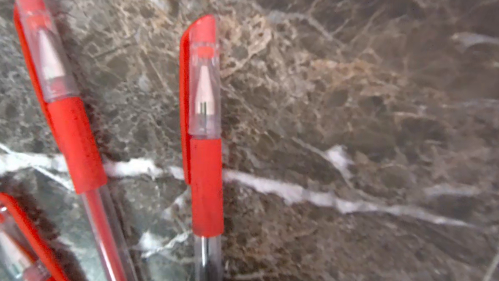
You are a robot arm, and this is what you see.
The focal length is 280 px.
The object referred to as the red rubber grip at (67,110) is roughly 2.9 cm long.
